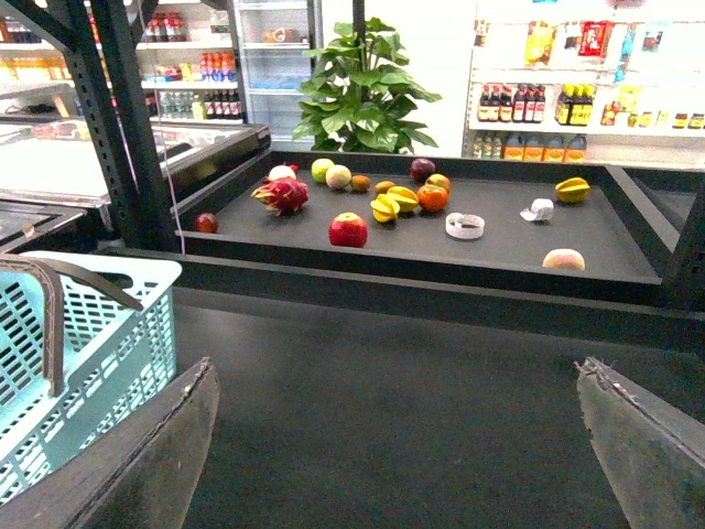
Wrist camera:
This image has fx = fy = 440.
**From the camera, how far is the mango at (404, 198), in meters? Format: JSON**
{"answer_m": 1.258}

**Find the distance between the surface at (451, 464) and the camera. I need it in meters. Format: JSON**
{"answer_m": 0.559}

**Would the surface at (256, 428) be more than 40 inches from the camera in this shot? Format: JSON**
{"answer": false}

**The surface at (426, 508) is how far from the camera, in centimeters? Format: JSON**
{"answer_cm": 51.0}

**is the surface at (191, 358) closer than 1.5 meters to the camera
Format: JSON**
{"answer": true}

